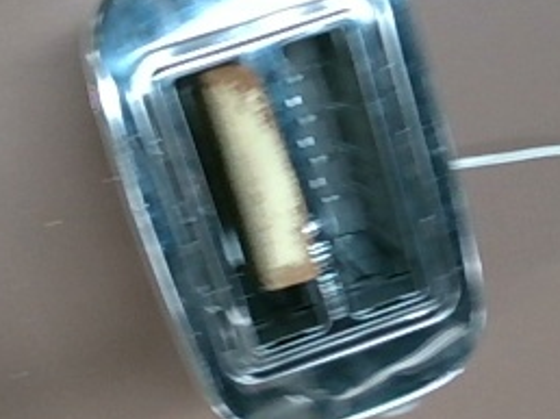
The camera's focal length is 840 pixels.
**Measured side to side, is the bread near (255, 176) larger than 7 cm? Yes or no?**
No

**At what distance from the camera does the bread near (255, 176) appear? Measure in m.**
0.381 m

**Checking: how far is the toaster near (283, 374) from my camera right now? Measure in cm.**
41.9 cm

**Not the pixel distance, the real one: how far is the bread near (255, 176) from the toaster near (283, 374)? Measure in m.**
0.104 m

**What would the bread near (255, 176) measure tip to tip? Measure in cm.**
10.6 cm

